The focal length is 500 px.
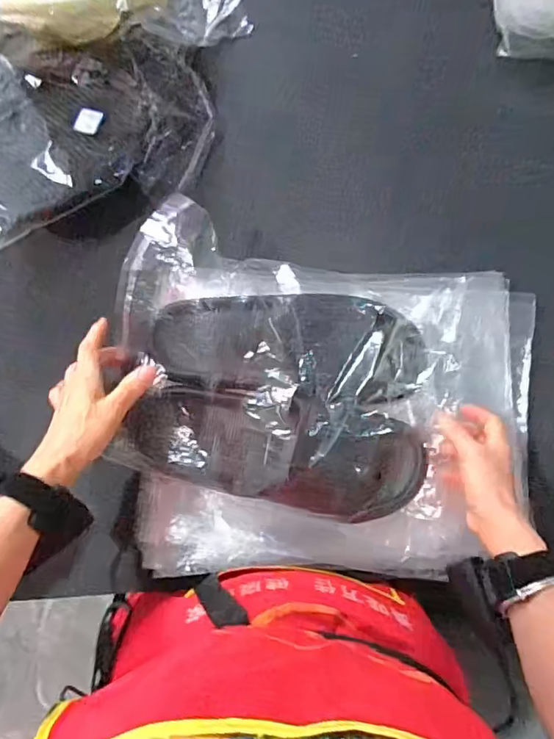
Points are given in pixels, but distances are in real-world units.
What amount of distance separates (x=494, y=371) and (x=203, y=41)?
507 mm

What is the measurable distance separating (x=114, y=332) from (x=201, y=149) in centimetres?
24.2

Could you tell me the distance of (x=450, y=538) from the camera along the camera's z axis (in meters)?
0.51

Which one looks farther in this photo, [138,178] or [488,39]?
[488,39]

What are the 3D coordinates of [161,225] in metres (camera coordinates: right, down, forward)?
(-0.105, -0.130, 0.447)

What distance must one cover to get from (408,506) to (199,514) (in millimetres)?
214

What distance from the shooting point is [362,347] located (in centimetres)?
48.6

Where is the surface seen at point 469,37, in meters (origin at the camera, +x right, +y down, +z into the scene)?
(0.247, -0.424, 0.633)

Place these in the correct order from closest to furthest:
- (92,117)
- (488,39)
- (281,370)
1. (281,370)
2. (92,117)
3. (488,39)

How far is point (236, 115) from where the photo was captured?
59.6 centimetres

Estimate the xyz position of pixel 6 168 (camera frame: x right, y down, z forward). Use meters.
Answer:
(-0.263, -0.196, 0.482)

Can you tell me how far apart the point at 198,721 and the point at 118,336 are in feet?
1.19

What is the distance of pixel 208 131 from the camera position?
0.57 metres

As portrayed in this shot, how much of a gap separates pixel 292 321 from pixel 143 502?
23.7cm

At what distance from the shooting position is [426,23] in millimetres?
639

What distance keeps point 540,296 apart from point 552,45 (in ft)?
1.02

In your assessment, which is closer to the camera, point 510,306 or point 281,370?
point 281,370

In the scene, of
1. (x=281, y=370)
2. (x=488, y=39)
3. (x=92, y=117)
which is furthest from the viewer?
(x=488, y=39)

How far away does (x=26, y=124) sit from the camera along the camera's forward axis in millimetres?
486

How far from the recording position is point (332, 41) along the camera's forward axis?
629mm

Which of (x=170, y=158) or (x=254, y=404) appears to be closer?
(x=254, y=404)

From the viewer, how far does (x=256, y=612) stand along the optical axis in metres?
0.37

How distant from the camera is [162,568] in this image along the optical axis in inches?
18.46
